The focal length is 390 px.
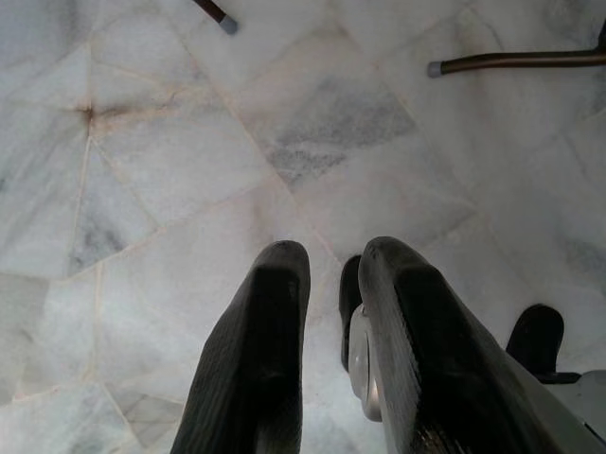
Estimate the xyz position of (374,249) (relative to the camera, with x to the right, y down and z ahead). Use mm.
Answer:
(17, 6, 94)

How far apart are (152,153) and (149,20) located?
10.57 inches

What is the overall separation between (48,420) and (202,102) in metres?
0.652

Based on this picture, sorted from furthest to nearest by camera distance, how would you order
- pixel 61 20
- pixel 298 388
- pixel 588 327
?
pixel 61 20
pixel 588 327
pixel 298 388

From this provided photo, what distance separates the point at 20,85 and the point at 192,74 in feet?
1.161

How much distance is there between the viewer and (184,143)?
719 mm

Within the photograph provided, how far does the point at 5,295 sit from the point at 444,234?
82.3cm

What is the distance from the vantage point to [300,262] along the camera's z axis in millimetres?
85

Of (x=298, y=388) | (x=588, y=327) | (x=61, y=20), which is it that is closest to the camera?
(x=298, y=388)

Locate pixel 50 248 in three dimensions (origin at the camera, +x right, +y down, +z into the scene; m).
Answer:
(-0.485, 0.043, 0.723)

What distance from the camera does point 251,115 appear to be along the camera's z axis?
714 mm

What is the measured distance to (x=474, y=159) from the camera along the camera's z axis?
0.683 m

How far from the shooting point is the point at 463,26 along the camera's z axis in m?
0.714

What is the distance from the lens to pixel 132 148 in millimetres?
726

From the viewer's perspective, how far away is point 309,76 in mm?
715

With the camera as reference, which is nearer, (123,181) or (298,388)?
(298,388)

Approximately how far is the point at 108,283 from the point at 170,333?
15.1 cm

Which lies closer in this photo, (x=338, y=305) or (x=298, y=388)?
(x=298, y=388)

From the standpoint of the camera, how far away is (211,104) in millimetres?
721

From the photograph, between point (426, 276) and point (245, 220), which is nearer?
point (426, 276)

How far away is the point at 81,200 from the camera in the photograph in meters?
0.725

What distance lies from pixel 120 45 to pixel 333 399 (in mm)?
778

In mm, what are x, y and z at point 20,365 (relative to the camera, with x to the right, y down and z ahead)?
(-534, 262, 713)
